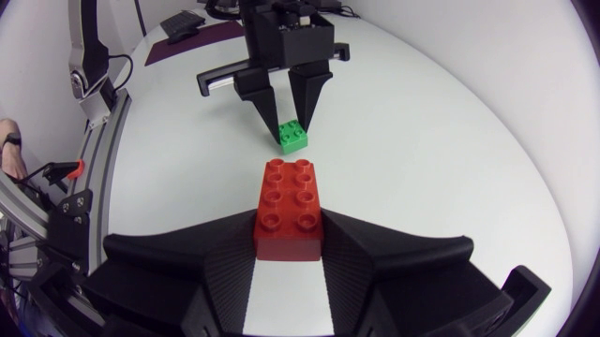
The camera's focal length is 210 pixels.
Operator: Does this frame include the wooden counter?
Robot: no
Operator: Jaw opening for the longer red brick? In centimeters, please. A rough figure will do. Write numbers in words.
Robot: three centimetres
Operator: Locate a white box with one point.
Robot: not visible
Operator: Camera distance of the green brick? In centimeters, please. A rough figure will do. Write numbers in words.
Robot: twenty-four centimetres
